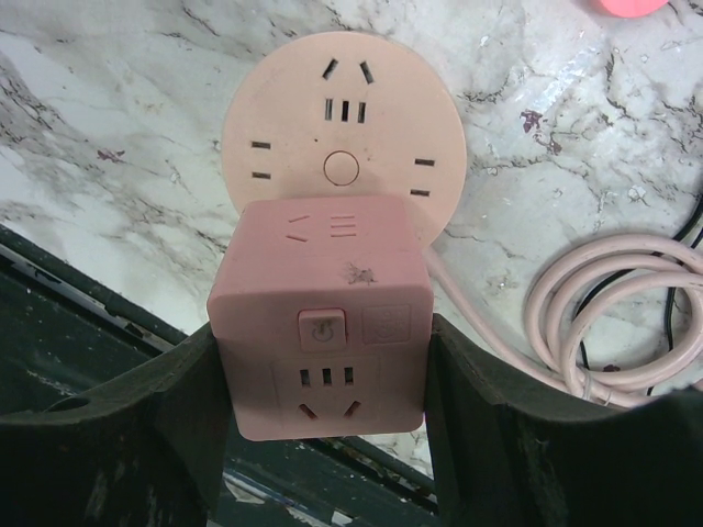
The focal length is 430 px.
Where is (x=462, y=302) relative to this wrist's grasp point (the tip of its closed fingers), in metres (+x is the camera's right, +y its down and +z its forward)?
(0.062, -0.001, 0.076)

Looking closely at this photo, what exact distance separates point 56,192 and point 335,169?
0.157 m

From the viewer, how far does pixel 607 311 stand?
0.227 m

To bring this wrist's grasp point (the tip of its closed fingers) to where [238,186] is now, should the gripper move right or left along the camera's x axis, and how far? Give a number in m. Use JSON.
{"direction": "left", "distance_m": 0.043}

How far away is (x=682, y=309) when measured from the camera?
0.727 feet

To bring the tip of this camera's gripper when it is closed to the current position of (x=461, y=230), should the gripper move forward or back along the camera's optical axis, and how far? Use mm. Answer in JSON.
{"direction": "forward", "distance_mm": 64}

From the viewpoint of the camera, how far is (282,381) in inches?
4.83

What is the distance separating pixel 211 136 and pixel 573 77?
0.162 meters

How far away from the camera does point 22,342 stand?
27.4 cm

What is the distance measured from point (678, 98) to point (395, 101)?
12.1 cm

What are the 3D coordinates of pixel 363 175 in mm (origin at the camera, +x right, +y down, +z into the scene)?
(3, -37, 175)

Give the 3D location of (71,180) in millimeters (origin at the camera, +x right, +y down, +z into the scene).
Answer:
(-146, -44, 220)

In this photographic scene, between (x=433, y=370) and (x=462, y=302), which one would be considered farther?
(x=462, y=302)

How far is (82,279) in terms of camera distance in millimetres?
252

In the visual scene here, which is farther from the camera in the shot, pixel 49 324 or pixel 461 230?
pixel 49 324

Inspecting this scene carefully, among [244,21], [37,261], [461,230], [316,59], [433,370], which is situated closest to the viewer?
[433,370]

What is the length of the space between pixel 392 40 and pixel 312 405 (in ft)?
0.481

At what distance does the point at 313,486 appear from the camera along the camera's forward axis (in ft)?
1.044

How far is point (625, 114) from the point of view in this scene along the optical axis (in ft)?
0.598

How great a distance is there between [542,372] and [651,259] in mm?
83

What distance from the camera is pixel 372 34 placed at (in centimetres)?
17.7

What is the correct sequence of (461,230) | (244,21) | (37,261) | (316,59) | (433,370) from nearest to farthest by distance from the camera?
1. (433,370)
2. (316,59)
3. (244,21)
4. (461,230)
5. (37,261)

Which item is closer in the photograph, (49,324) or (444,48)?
(444,48)

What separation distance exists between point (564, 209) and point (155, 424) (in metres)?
0.193

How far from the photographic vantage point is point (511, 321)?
235 mm

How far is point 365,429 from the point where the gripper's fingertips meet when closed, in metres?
0.036

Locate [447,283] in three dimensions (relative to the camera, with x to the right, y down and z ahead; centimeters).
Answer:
(4.8, 0.9, 22.3)
